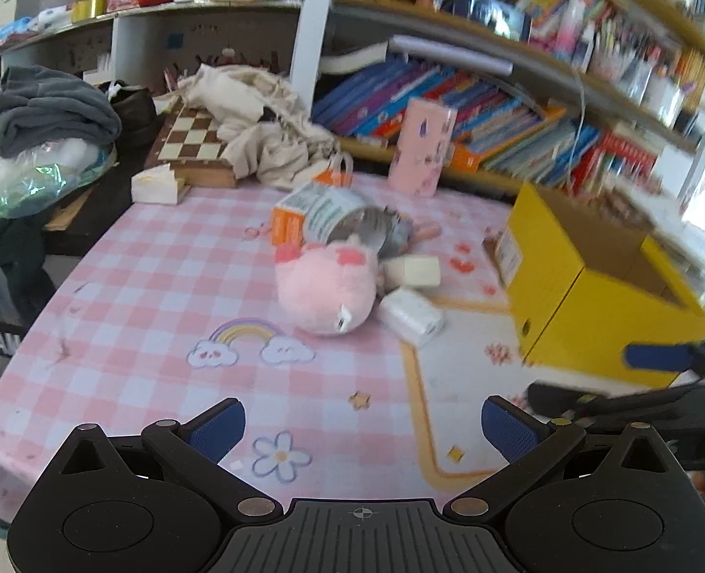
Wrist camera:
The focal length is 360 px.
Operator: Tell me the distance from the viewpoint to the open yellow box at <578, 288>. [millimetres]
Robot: 279 millimetres
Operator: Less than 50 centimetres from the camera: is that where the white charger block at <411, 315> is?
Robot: yes
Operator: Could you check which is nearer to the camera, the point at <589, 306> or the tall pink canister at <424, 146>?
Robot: the point at <589, 306>
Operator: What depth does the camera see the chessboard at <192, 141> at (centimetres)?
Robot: 49.7 centimetres
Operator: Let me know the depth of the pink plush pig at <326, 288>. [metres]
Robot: 0.279 metres
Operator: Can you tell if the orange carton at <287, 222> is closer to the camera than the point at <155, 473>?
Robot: no
